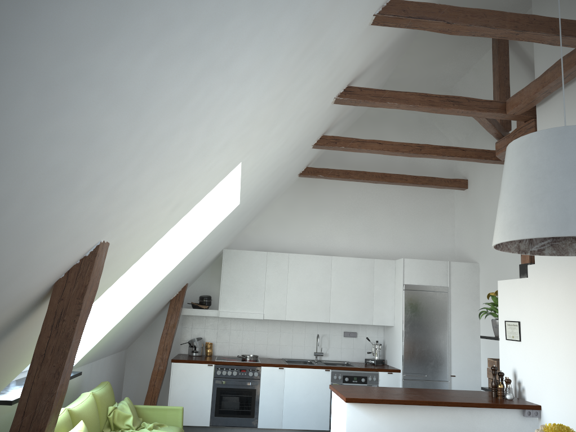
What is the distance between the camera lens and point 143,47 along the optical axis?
4.48 feet

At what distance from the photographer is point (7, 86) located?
1.06 m

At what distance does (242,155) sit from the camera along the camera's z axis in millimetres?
3343

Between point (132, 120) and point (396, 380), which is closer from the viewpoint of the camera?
point (132, 120)

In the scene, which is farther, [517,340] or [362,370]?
[362,370]

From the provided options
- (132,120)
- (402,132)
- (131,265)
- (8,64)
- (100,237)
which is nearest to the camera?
(8,64)

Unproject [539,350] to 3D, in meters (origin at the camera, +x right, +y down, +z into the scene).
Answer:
(2.16, 1.15, 4.30)

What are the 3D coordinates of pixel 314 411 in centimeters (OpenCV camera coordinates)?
(33, 245, 626)

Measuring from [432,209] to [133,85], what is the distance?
22.2ft

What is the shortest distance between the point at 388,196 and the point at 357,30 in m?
4.66

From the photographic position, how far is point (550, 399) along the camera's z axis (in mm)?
4105

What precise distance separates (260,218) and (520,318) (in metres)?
3.87

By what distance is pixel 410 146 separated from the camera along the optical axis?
5.93 metres

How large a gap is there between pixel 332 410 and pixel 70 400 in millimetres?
2402

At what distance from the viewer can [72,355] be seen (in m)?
2.32

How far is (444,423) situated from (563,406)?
0.92m

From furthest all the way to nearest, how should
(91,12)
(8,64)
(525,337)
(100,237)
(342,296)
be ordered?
(342,296) > (525,337) > (100,237) > (91,12) > (8,64)

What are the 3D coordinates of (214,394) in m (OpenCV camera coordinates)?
(-0.91, 2.21, 6.17)

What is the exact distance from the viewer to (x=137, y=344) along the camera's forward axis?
689cm

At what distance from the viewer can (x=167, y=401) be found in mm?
6797

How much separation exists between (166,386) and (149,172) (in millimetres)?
5410

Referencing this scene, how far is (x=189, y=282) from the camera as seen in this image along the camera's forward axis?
6.67m

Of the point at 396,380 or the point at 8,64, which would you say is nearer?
the point at 8,64
